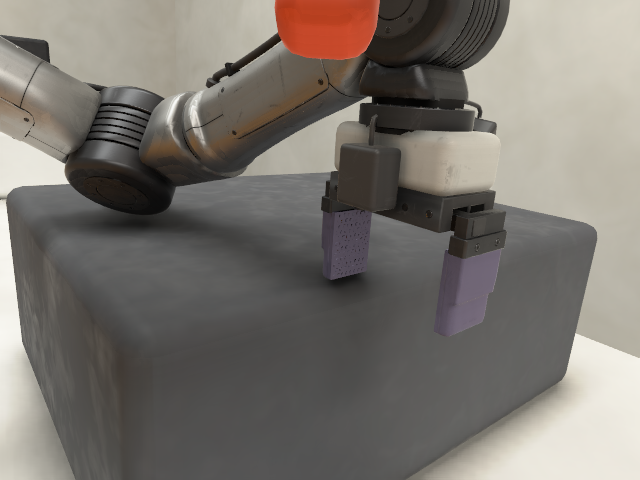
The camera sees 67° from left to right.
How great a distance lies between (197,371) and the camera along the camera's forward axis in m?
0.29

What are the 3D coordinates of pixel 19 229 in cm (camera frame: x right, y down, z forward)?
(-34.0, -1.2, 54.2)

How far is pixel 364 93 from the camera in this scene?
286 mm

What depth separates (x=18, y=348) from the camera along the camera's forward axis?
2.274 feet

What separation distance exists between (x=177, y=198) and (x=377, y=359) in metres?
0.35

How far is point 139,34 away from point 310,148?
261.4 cm

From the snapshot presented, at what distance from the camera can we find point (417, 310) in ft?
1.37

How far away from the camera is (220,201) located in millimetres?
613

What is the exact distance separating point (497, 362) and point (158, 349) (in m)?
0.40

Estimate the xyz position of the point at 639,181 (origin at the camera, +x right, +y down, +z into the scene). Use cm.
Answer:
(116.9, -21.4, 175.3)

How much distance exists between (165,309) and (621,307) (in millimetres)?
2014

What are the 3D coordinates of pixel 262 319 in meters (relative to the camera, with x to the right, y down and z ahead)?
(-0.038, 0.052, 0.315)

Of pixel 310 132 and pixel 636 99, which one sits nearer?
pixel 636 99

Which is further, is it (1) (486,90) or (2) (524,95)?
(1) (486,90)

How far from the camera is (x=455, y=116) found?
0.27 metres

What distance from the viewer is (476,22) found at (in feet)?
0.84

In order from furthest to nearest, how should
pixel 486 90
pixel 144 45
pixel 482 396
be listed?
pixel 144 45, pixel 486 90, pixel 482 396

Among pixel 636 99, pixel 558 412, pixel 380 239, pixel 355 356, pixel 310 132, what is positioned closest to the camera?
pixel 355 356

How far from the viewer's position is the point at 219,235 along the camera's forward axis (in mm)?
463

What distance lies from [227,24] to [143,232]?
153.02 inches

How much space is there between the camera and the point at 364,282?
1.238 ft

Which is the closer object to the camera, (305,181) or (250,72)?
(250,72)

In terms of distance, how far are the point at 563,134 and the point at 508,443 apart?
5.616 ft
